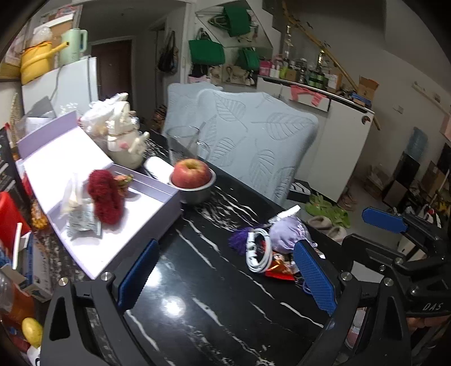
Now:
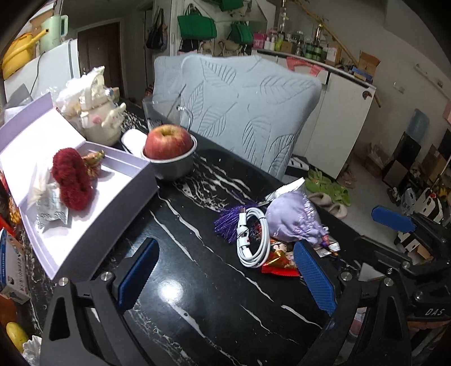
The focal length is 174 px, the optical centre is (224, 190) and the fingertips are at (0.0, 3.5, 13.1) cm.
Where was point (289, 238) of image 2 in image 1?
[286, 250]
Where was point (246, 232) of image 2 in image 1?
[254, 246]
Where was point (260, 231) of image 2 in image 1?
[264, 246]
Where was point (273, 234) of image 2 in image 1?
[274, 247]
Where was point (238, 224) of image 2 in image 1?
[247, 240]
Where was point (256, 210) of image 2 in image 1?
[261, 230]
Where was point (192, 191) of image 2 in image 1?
[210, 214]
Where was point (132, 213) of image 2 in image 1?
[161, 231]
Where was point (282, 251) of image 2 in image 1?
[281, 260]
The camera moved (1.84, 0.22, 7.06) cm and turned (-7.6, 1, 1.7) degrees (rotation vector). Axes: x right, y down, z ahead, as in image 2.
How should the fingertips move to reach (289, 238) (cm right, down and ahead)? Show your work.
Same point in image 1: (286, 250)
Lens distortion: too large to triangulate
Estimated depth ≈ 17.5 cm
Right of the camera ≈ 7.1 cm
Down from the camera ≈ 5.2 cm
Offset = (right, down, depth) − fingertips = (7.1, 5.2, 17.5) − (0.0, 3.5, 13.1) = (7.1, 1.7, 4.4) cm
Is that point where the fingertips would close? no
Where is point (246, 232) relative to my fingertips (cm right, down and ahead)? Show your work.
Same point in image 1: (254, 246)
Lens distortion: too large to triangulate
Estimated depth ≈ 21.5 cm
Right of the camera = (x − centre x) × depth / focal length = (246 − 224) × 21.5 / 174 = 2.7 cm
Down from the camera = (y − centre y) × depth / focal length = (232 − 190) × 21.5 / 174 = 5.2 cm
Offset = (right, down, depth) − fingertips = (2.7, 5.2, 21.5) − (0.0, 3.5, 13.1) = (2.7, 1.7, 8.4) cm
Is that point where the fingertips would close? no
